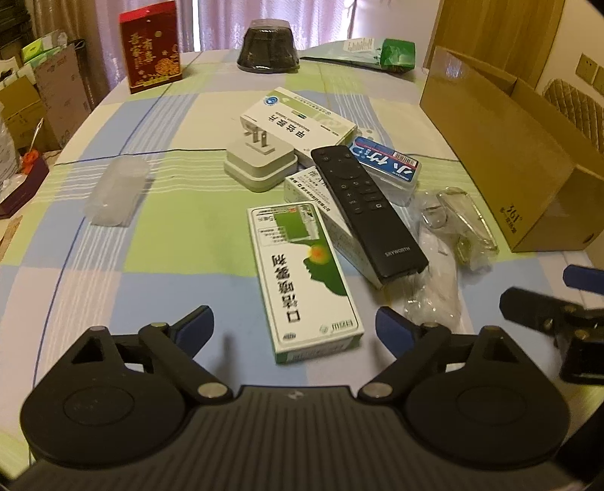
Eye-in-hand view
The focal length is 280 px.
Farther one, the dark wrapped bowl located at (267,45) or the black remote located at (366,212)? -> the dark wrapped bowl
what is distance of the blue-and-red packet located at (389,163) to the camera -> about 26.6 centimeters
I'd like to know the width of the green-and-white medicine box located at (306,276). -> about 5.4 centimeters
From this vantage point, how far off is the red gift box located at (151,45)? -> about 35.4 centimeters
